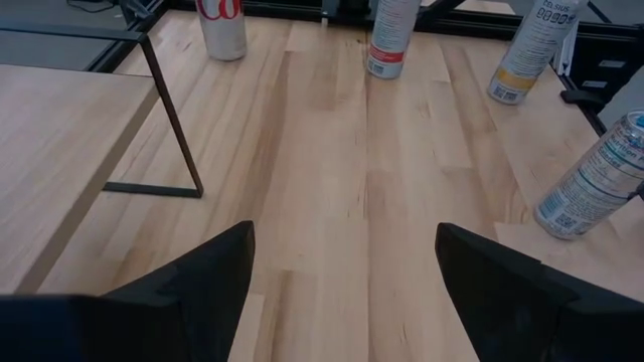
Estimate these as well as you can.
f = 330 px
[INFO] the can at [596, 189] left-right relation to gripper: right
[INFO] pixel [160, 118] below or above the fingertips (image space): above
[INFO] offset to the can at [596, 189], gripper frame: right 23.7 cm, down 4.9 cm and forward 17.8 cm
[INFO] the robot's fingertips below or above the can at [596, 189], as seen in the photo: below
